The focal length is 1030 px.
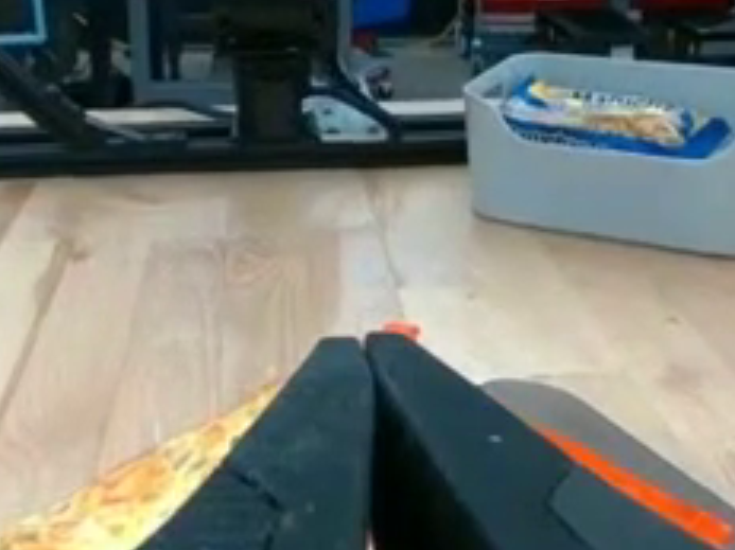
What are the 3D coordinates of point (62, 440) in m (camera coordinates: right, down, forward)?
(-0.129, 0.069, 0.428)

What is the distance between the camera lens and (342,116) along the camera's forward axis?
790 mm

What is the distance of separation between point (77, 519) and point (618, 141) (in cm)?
45.1

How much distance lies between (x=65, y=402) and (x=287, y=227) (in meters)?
0.23

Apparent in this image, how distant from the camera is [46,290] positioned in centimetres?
55.6

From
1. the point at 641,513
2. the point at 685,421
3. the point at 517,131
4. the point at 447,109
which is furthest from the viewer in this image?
the point at 447,109

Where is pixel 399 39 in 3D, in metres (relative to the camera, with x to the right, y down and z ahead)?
(0.114, -0.917, 3.997)

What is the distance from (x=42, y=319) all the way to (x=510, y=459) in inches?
19.12

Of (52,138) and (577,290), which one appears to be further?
(52,138)

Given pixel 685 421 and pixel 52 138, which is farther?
pixel 52 138

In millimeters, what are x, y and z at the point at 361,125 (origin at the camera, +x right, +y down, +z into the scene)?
(-7, -113, 776)

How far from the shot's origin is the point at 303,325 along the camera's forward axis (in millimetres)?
528

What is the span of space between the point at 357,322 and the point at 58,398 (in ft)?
0.51

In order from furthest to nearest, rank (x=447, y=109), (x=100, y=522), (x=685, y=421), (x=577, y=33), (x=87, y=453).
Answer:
(x=577, y=33) → (x=447, y=109) → (x=685, y=421) → (x=87, y=453) → (x=100, y=522)

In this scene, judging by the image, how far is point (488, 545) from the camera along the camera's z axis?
0.07 m

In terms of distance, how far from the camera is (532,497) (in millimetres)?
72

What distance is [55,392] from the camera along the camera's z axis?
0.46m

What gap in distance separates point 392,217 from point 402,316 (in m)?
0.14

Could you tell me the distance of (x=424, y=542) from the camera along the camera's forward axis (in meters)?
0.08

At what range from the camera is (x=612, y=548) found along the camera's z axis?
65 mm

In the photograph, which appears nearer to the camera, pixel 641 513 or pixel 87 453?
pixel 641 513

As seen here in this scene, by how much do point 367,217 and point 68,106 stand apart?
9.60 inches

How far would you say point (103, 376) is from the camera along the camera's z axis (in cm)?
47.6
